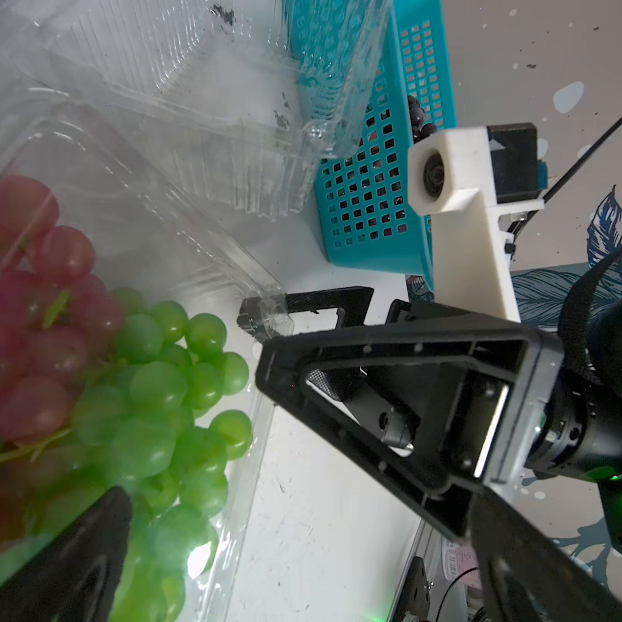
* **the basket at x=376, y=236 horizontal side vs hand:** Right.
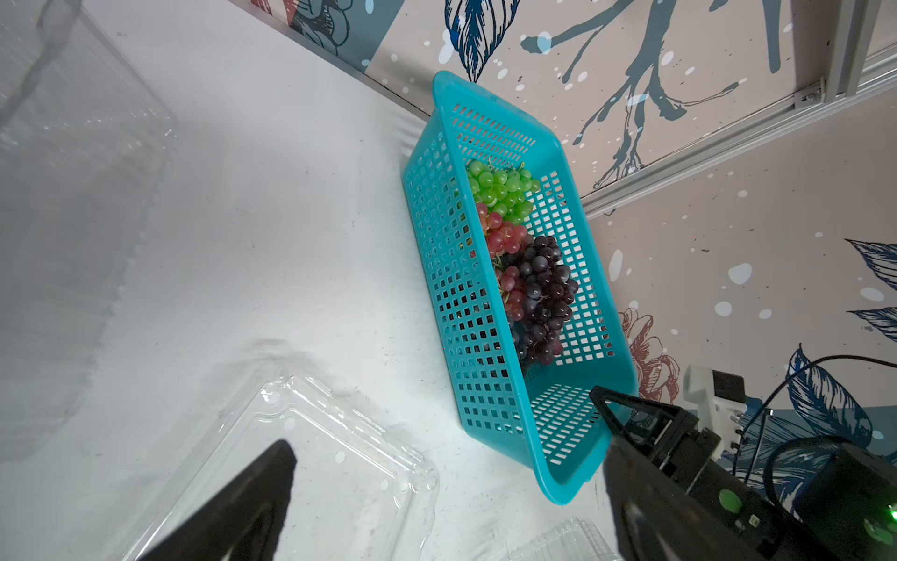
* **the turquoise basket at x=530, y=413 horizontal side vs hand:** Right.
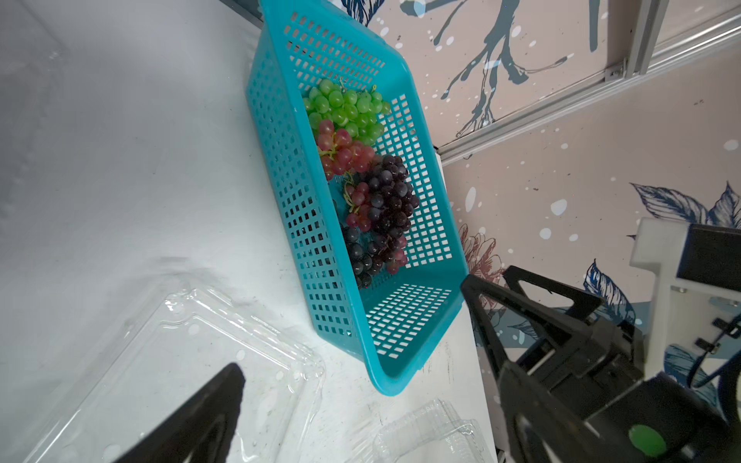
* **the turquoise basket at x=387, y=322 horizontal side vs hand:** Right.
